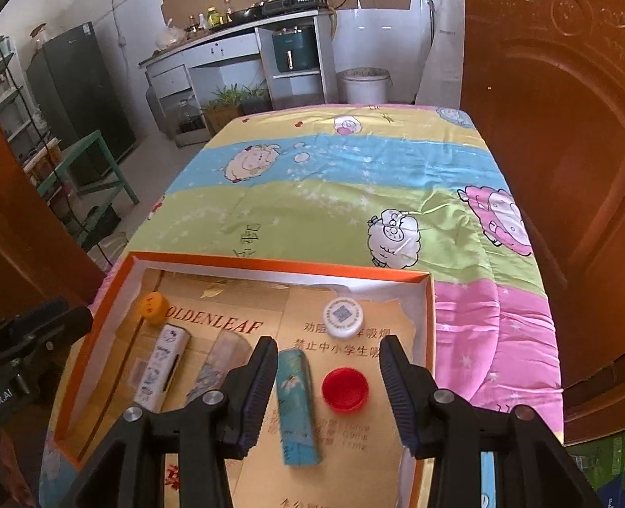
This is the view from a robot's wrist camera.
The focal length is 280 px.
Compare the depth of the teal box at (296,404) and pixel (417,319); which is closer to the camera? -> the teal box at (296,404)
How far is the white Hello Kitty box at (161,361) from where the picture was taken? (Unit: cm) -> 19.5 centimetres
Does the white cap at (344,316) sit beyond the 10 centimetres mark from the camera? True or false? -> true
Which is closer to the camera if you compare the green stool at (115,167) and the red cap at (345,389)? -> the red cap
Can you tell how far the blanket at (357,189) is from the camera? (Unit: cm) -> 31.1 centimetres
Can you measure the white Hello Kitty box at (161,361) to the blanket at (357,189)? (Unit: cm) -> 26.4 centimetres
